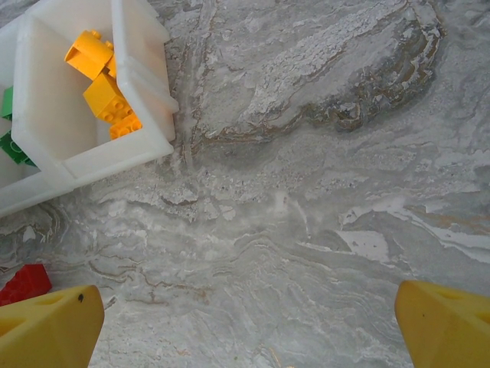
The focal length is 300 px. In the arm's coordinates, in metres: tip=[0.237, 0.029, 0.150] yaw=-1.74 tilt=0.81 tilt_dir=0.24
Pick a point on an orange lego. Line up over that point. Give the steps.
Orange lego: at (89, 55)
Where the gripper would land: (321, 281)
Error right in the picture ~ -0.199 m
Error up in the picture ~ 0.217 m
Picture right, in the arm's axes = (cos(yaw), sin(yaw)) = (cos(-1.74), sin(-1.74)) = (-0.168, -0.986)
Picture up, in the arm's axes = (-sin(yaw), cos(yaw)) = (0.986, -0.168)
Move = error right * picture right + error up * picture up = -0.199 * (-0.168, -0.986) + 0.217 * (0.986, -0.168) = (0.247, 0.160) m
Target = tip + move = (0.237, 0.029) + (0.247, 0.160) = (0.484, 0.189) m
Distance to move = sqrt(0.247**2 + 0.160**2) = 0.294 m
Lined up before the move (within 0.02 m)? 0.294 >= 0.02, so no
